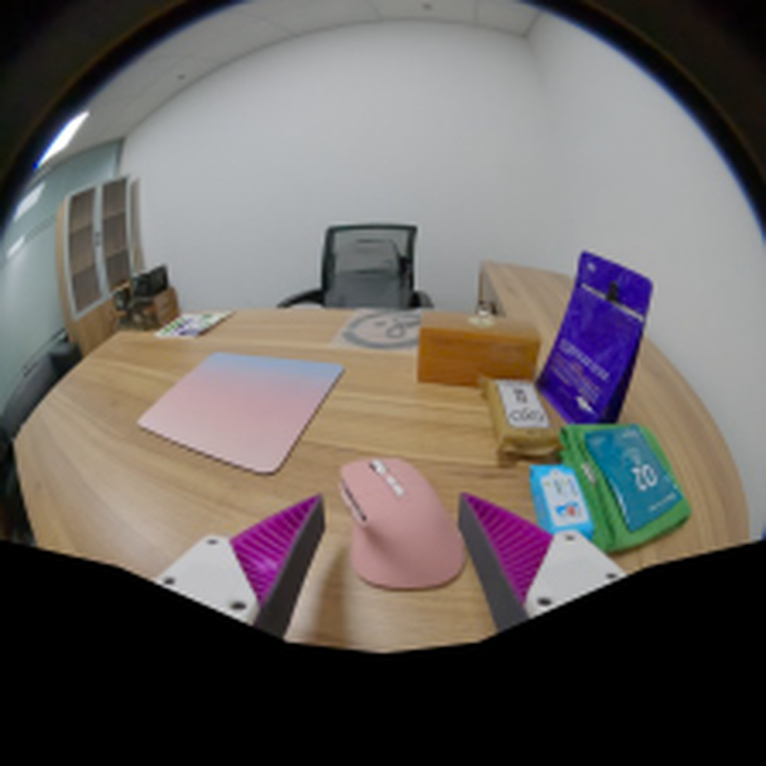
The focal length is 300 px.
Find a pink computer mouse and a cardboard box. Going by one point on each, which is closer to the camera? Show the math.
Pink computer mouse: at (394, 521), depth ≈ 17.9 cm
Cardboard box: at (480, 347), depth ≈ 34.5 cm
Comparison: 17.9 < 34.5
Answer: pink computer mouse
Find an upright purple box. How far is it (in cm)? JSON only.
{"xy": [603, 333], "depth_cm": 25.7}
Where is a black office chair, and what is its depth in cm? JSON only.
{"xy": [367, 265], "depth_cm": 113.8}
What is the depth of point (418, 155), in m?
1.247
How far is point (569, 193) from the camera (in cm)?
114.2
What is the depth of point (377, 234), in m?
1.219
